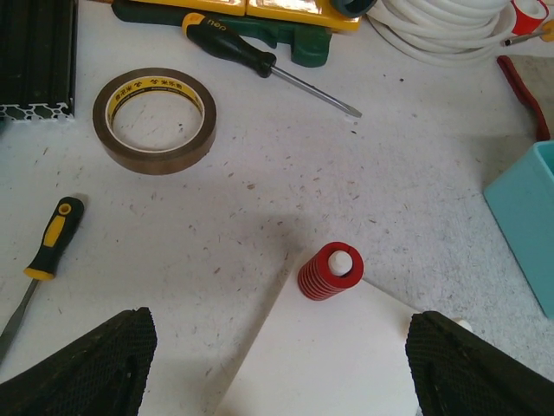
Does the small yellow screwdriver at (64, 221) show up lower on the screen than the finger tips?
no
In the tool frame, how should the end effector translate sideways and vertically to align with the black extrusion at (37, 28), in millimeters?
221 mm left and 91 mm up
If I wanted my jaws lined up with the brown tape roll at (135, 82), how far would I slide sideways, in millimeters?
133 mm left
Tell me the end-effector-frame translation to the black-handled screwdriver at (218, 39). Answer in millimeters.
65 mm left, 82 mm up and 289 mm forward
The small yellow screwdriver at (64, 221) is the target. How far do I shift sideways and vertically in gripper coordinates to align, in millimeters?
157 mm left and 37 mm down
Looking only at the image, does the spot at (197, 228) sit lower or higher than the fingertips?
higher
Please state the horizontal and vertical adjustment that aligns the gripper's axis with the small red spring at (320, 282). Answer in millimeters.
22 mm right and 56 mm down
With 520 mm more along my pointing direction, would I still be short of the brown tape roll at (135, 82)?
no
